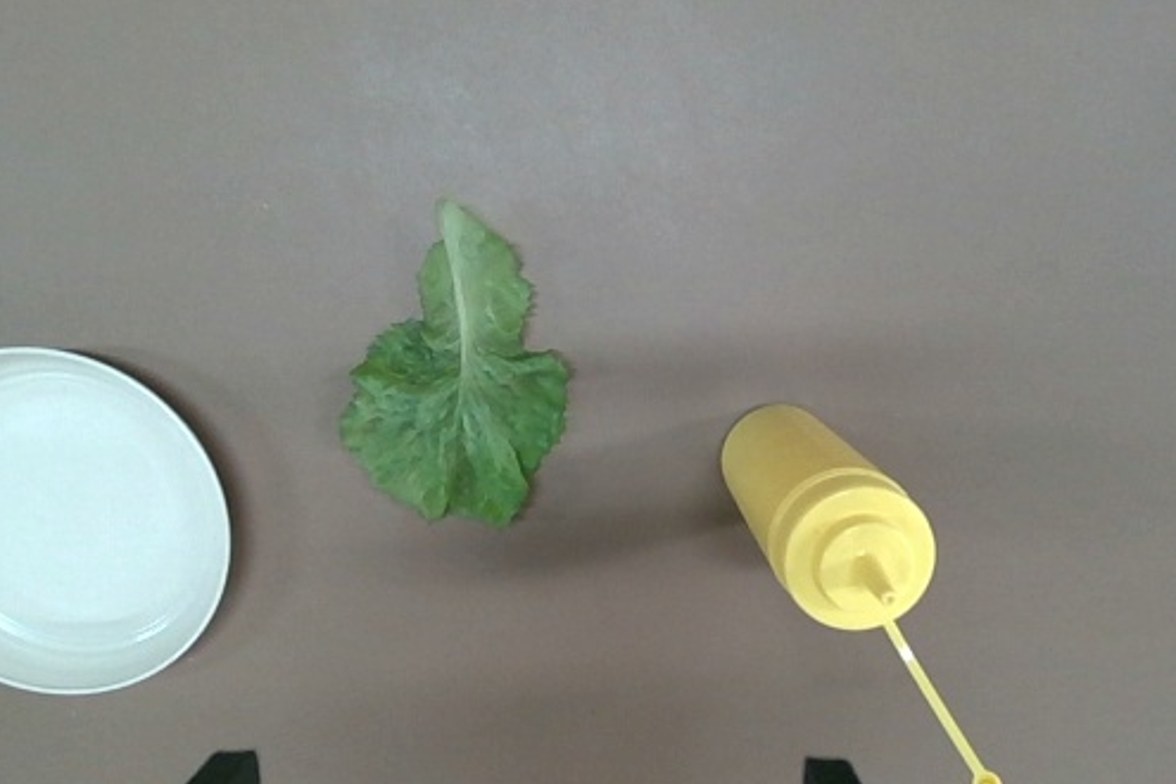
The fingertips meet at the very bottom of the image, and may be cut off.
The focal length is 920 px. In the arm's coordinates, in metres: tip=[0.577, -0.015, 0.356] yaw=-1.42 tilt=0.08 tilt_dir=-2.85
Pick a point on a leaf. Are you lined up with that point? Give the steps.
Leaf: at (457, 412)
Going straight down, the gripper lands at: (568, 425)
Gap right in the picture ≈ -0.060 m
Gap up in the picture ≈ 0.012 m
Picture right, in the arm's axes = (cos(yaw), sin(yaw)) = (cos(-1.42), sin(-1.42)) = (0.150, -0.989)
Picture up, in the arm's axes = (-sin(yaw), cos(yaw)) = (0.989, 0.150)
Move = gap right * picture right + gap up * picture up = -0.060 * (0.150, -0.989) + 0.012 * (0.989, 0.150) = (0.003, 0.061) m
Goal = tip + move = (0.577, -0.015) + (0.003, 0.061) = (0.580, 0.046) m
Distance to move = sqrt(0.003^2 + 0.061^2) = 0.061 m
Lined up (within 0.02 m)? 0.061 >= 0.02, so no
